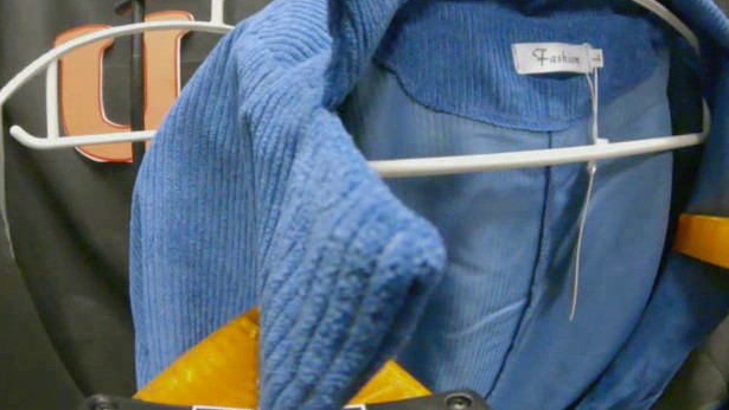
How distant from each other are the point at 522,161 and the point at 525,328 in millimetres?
109

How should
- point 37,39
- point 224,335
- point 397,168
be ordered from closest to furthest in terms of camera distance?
point 224,335, point 397,168, point 37,39

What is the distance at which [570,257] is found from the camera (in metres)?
0.18

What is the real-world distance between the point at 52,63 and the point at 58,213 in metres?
0.57

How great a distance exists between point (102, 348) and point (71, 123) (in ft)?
1.83

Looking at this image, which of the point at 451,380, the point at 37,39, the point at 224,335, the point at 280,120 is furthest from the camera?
the point at 37,39

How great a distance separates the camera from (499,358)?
18.9 cm

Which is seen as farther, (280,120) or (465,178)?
(465,178)

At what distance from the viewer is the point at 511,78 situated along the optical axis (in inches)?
5.66

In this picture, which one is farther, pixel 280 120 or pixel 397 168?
pixel 397 168

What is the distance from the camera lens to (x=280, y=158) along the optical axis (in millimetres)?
76

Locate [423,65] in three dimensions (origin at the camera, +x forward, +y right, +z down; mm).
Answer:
(142, 26, -62)

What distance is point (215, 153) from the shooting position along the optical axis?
0.11 m

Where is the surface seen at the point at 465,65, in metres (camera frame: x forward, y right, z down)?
(0.142, 0.044, -0.062)

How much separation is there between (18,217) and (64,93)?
1.033 feet

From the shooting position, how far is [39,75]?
0.46 m

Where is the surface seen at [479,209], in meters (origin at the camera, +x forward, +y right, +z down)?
(0.163, 0.051, 0.004)

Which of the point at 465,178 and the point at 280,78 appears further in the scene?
the point at 465,178

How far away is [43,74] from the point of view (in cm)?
45.7

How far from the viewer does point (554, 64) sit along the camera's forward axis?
0.14 meters

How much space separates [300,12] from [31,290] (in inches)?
34.25

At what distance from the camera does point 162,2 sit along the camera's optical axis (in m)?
0.46

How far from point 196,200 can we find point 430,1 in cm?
12.5
